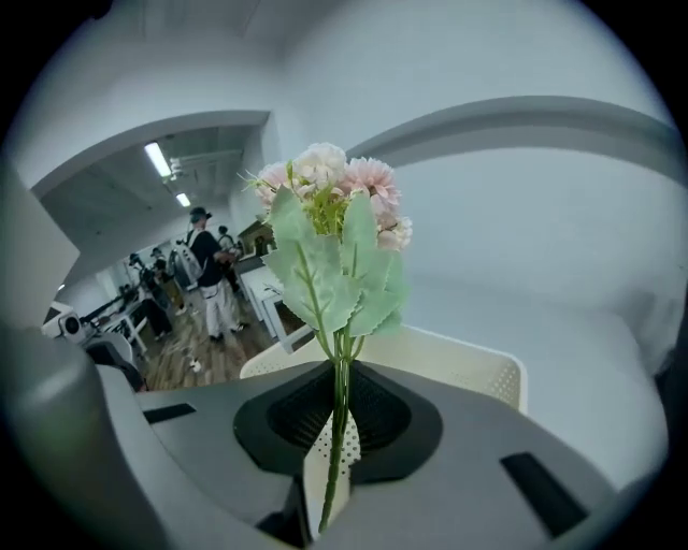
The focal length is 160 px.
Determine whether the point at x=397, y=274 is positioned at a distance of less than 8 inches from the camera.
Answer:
yes
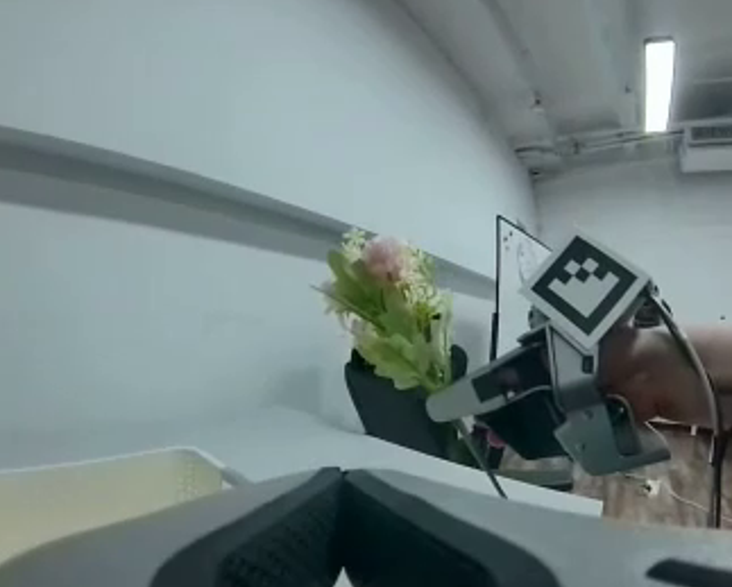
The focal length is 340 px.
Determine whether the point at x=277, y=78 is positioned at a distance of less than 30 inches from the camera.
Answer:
no
